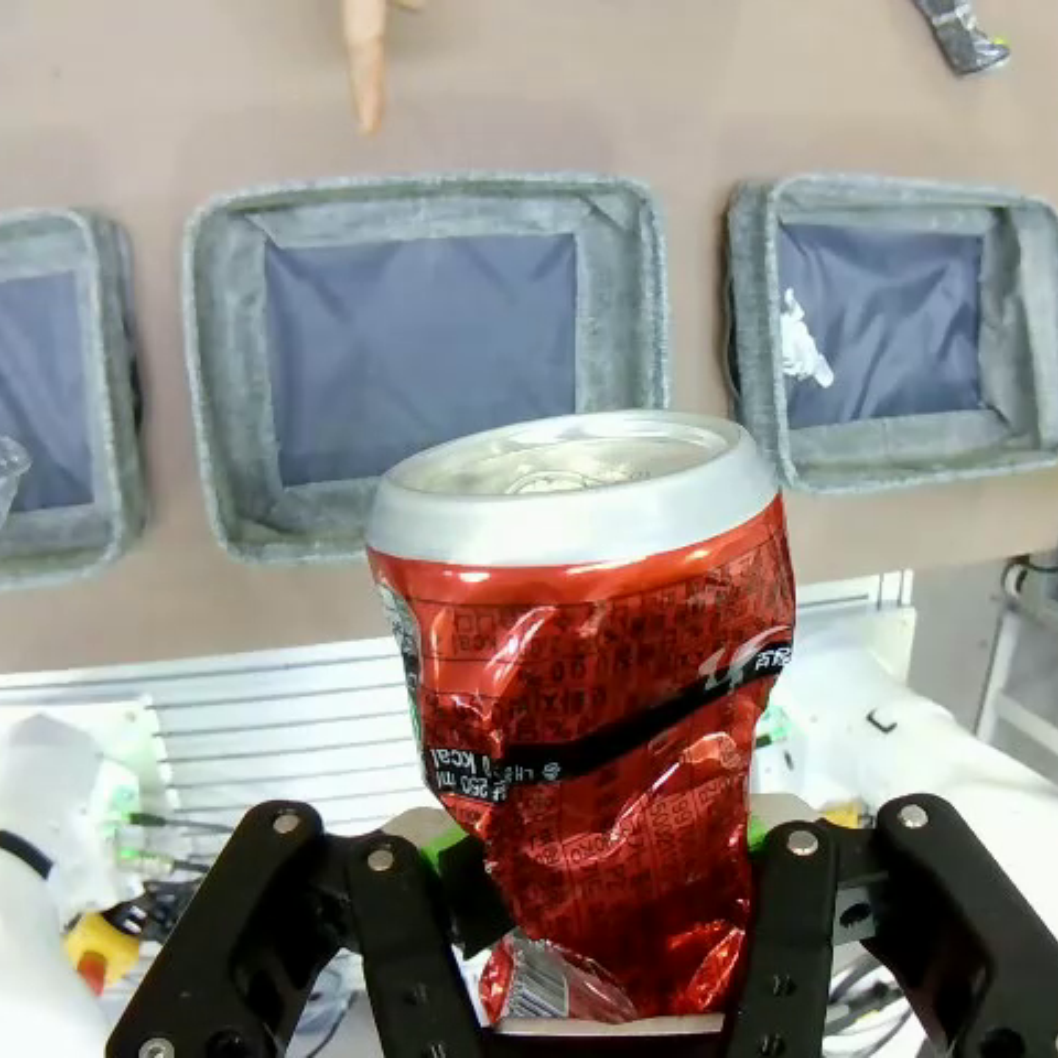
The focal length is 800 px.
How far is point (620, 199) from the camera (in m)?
0.474
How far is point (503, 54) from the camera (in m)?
0.473
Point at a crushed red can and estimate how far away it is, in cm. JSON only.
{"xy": [585, 686], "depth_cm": 10.3}
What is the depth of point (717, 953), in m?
0.120
